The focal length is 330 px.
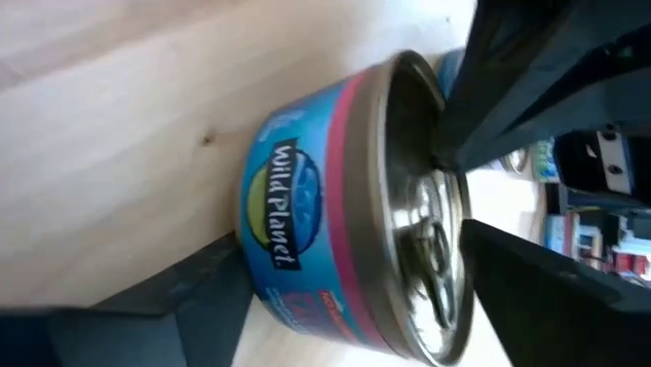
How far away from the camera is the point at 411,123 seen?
111 mm

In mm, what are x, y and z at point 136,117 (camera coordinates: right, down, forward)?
(-48, -17, 85)

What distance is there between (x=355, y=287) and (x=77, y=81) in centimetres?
8.1

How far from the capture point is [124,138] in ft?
0.272

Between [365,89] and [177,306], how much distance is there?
0.220 ft

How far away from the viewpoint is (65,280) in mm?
73

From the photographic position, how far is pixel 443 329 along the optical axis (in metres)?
0.104

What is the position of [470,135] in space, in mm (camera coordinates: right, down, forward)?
(50, -17, 116)

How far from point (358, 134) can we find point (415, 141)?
35 mm

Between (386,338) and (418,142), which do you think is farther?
(418,142)

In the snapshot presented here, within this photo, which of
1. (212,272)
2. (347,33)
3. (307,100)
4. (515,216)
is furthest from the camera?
(515,216)

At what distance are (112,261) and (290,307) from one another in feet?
0.158

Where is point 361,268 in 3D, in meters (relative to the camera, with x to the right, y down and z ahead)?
(0.009, 0.021, 0.081)

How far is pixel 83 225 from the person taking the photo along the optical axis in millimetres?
76

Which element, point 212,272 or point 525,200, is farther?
point 525,200

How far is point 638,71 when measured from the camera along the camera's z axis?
109 millimetres

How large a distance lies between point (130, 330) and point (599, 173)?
20.5cm

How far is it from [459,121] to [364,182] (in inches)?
2.30

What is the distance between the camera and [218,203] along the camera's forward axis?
0.103m

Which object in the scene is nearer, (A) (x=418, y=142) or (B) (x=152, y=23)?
(B) (x=152, y=23)

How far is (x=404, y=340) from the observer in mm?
85

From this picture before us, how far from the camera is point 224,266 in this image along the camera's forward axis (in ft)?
0.264

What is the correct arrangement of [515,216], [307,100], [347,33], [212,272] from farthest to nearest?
[515,216], [347,33], [307,100], [212,272]
